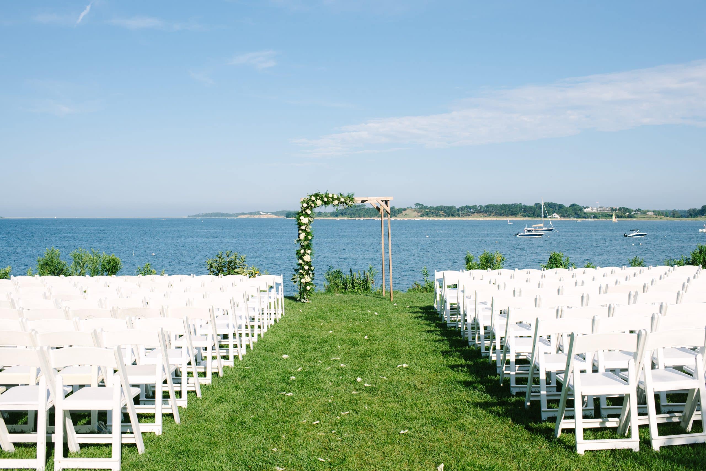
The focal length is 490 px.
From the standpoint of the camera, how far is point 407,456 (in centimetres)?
398

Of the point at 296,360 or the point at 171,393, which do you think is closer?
the point at 171,393

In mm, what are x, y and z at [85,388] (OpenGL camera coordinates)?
(-2324, -1325, -4215)

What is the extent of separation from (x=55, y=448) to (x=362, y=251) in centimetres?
5030

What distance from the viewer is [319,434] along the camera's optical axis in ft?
14.6

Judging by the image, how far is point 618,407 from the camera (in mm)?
4473

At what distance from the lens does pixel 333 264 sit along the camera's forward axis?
38.5 m

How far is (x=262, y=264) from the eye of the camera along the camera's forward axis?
38438 mm

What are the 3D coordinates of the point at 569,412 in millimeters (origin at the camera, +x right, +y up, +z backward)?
(2144, -1750, -4805)

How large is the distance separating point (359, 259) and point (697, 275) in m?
35.6

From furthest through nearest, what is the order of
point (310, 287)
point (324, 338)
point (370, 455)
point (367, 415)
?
point (310, 287) > point (324, 338) > point (367, 415) > point (370, 455)

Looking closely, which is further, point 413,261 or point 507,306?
point 413,261

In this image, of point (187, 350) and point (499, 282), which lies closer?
point (187, 350)

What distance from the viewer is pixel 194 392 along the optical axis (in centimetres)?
569

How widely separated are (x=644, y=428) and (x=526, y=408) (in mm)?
1022

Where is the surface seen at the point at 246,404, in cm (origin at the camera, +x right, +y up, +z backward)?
(-117, -185, -533)

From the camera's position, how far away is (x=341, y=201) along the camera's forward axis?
46.9ft

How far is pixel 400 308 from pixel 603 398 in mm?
7748

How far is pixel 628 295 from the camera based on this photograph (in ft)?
20.6

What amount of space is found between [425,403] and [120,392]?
2994mm

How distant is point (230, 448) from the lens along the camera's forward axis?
4.20 metres

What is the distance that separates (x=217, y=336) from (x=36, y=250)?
60.9m

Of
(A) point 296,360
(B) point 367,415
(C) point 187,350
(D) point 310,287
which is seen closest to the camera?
(B) point 367,415
